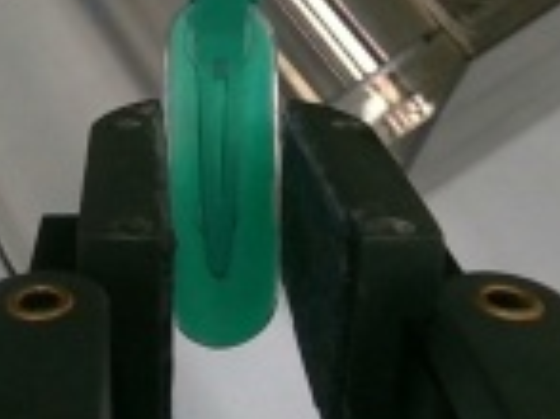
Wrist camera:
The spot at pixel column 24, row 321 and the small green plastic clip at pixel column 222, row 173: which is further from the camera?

the small green plastic clip at pixel column 222, row 173

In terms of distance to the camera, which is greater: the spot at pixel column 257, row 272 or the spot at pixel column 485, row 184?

the spot at pixel column 485, row 184

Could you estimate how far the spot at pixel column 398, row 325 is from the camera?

3.1 inches

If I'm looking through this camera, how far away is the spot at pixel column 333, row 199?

3.2 inches

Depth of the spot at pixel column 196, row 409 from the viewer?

8.6 inches

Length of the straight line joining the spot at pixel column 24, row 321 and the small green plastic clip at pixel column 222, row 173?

1.3 inches

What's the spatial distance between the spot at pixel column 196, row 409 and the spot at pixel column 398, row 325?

5.8 inches

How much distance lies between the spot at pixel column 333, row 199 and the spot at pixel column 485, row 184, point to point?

6.2 inches

